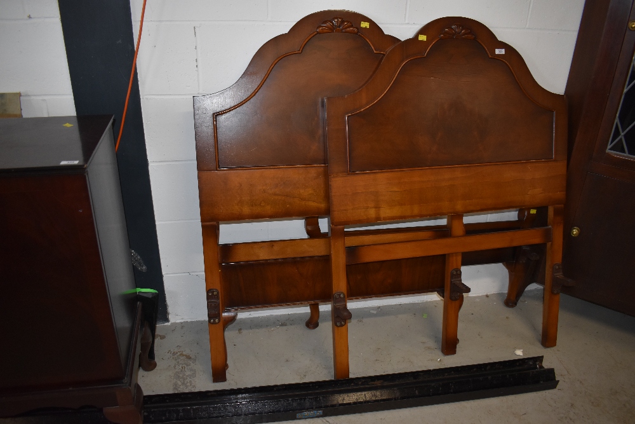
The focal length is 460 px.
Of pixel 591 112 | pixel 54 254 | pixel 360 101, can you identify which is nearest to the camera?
pixel 54 254

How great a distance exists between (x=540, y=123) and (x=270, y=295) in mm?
1127

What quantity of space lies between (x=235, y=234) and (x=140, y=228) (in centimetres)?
37

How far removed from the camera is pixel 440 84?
4.96ft

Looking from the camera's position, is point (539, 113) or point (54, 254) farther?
point (539, 113)

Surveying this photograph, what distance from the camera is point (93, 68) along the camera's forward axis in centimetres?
157

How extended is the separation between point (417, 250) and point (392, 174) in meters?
0.29

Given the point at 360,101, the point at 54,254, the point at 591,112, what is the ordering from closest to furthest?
the point at 54,254 → the point at 360,101 → the point at 591,112

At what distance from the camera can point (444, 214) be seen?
160cm

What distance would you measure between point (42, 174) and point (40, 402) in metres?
0.65

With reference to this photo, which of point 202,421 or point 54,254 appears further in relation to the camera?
point 202,421

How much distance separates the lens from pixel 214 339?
5.30ft

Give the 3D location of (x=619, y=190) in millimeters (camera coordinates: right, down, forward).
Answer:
(1105, -79, 1698)

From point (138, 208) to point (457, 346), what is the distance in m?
1.35

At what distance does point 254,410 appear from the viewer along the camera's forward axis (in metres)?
1.49

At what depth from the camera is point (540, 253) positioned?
76.5 inches

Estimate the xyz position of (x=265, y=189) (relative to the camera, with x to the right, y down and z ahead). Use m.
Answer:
(-0.17, -0.08, 1.53)

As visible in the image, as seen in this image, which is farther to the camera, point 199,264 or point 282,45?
point 199,264

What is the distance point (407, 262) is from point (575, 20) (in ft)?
3.83

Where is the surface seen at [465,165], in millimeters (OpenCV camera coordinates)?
(503, -157, 1572)

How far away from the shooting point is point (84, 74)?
1570mm

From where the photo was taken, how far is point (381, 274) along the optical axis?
68.3 inches

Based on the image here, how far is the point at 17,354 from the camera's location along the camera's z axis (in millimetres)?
1198
